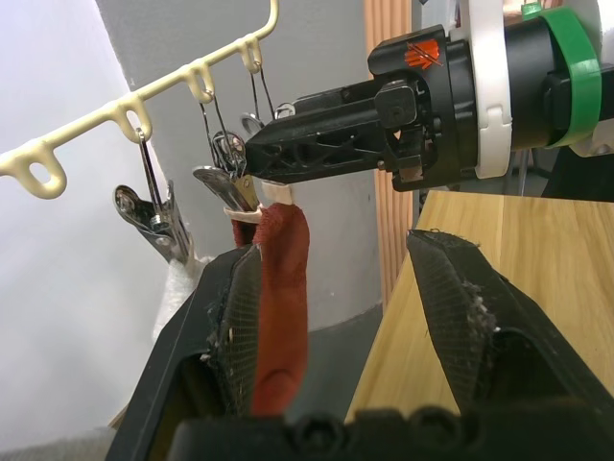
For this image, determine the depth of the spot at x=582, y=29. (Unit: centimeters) roughly 12.3 cm
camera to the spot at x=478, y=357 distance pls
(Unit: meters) roughly 0.068 m
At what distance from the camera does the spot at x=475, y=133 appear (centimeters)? roughly 13.9 cm
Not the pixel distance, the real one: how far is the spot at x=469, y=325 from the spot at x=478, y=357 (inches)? roughly 0.2 in
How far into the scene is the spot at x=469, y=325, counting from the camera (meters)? roughly 0.070 m
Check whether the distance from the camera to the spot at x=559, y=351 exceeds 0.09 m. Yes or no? no
